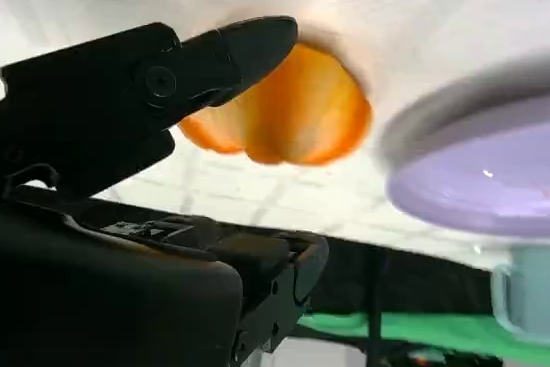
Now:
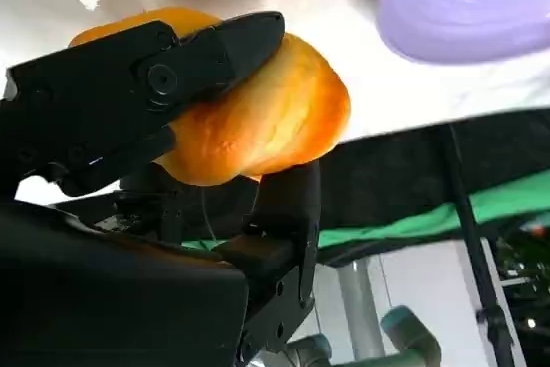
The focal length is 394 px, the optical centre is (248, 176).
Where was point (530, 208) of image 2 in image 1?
[424, 340]
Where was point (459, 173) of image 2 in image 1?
[380, 290]
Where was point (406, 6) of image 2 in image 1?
[411, 172]
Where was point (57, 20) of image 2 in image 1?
hidden
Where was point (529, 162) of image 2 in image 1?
[436, 301]
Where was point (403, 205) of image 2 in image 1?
[326, 301]
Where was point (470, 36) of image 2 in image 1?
[442, 205]
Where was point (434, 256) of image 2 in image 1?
[324, 353]
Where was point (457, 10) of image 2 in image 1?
[441, 185]
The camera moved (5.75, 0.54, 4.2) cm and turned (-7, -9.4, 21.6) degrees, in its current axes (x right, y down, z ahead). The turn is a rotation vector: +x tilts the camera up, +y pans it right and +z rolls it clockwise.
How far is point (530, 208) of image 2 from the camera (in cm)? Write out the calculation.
Same point in image 1: (424, 340)
Lens distortion: small
Corrected for the turn = (424, 340) rotated by (7, 9.4, -21.6) degrees = (544, 208)
Parallax in x = 544 - 530 = 14 px
Pixels from centre = 544 - 248 = 296 px
Depth = (focal length * move right - pixels from centre * move ahead) / parallax = (394 * 5.75 - 296 * 4.2) / 14 = (2265.5 - 1243.2) / 14 = 1022.3 / 14 = 73.0 cm
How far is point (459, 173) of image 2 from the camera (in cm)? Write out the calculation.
Same point in image 1: (380, 290)
Lens distortion: small
Corrected for the turn = (380, 290) rotated by (7, 9.4, -21.6) degrees = (478, 176)
Parallax in x = 478 - 459 = 19 px
Pixels from centre = 478 - 248 = 230 px
Depth = (focal length * move right - pixels from centre * move ahead) / parallax = (394 * 5.75 - 230 * 4.2) / 19 = (2265.5 - 966) / 19 = 1299.5 / 19 = 68.4 cm
